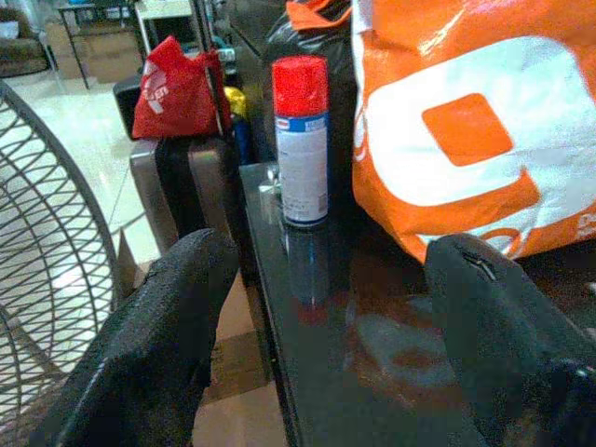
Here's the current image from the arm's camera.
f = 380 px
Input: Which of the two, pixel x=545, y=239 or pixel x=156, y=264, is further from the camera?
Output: pixel x=545, y=239
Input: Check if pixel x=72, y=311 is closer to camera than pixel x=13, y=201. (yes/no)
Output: no
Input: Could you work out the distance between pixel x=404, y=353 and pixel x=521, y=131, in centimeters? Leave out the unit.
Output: 19.9
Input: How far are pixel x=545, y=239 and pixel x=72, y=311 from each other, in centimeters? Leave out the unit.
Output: 40.9
